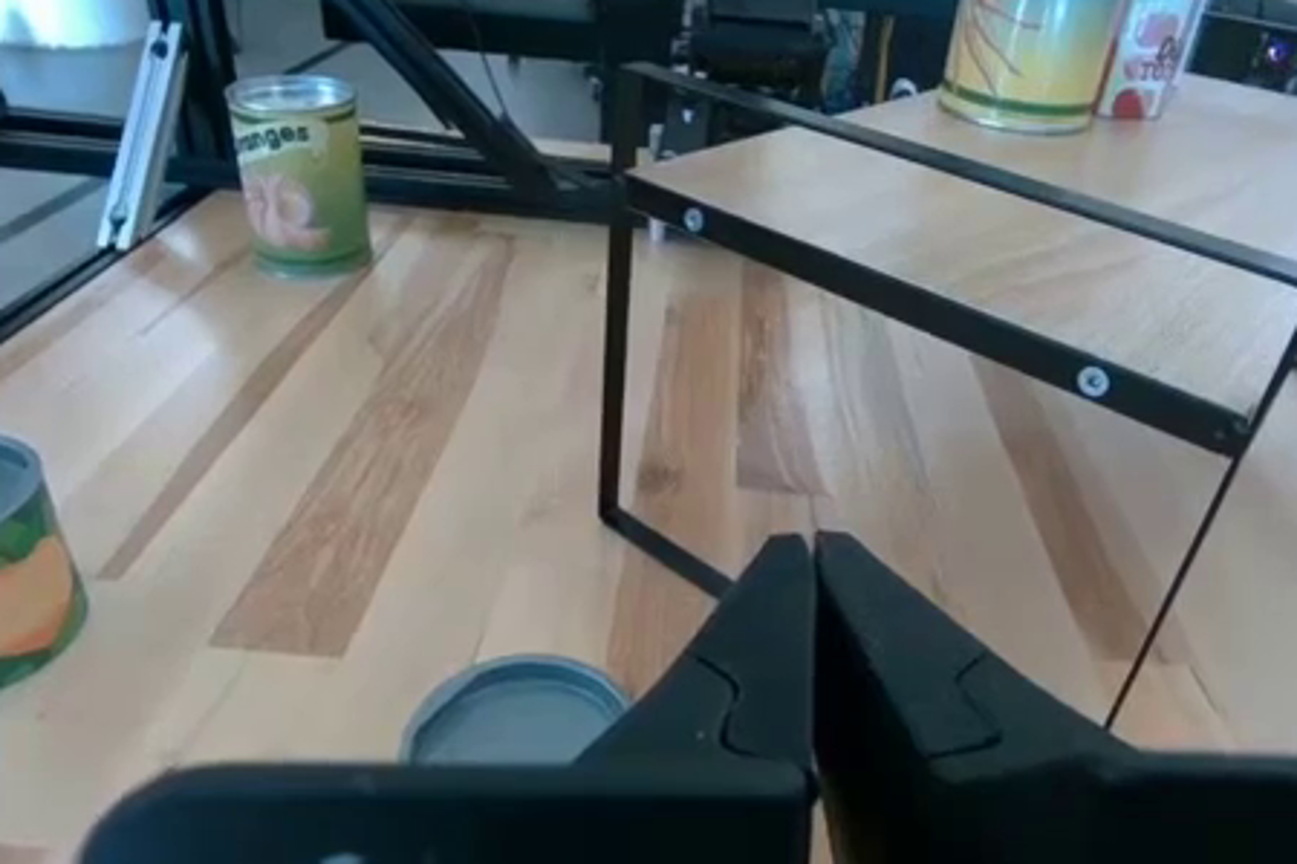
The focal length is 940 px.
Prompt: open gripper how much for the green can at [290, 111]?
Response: 61 millimeters

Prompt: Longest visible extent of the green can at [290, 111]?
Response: 110 millimeters

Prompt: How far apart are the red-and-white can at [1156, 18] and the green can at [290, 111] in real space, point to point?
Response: 431 millimeters

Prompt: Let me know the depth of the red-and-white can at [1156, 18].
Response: 413 millimeters

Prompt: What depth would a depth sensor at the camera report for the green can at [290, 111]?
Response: 498 millimeters

